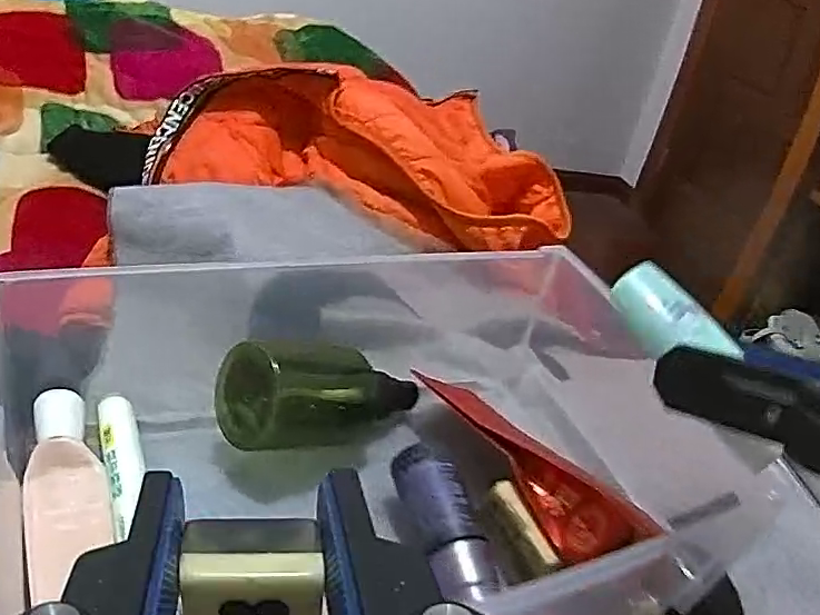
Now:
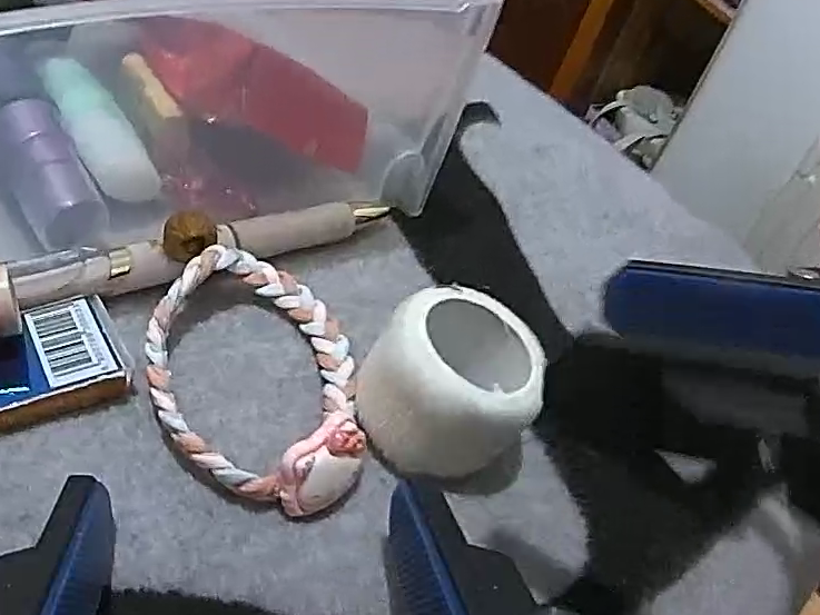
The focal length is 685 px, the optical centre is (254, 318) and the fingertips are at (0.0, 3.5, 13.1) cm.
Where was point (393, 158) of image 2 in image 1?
[687, 587]
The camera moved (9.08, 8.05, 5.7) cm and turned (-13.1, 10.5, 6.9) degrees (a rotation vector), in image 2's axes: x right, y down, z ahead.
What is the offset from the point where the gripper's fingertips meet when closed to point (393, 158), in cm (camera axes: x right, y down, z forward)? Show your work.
Match in image 1: (687, 587)
Lens distortion: too large to triangulate
Depth ≈ 19.7 cm
Right of the camera ≈ 4.1 cm
Down from the camera ≈ -4.8 cm
From the fingertips = (right, down, depth) - fingertips = (4.1, -4.8, 19.7) - (0.0, 3.5, 13.1) = (4.1, -8.3, 6.6) cm
Between the fingers? no
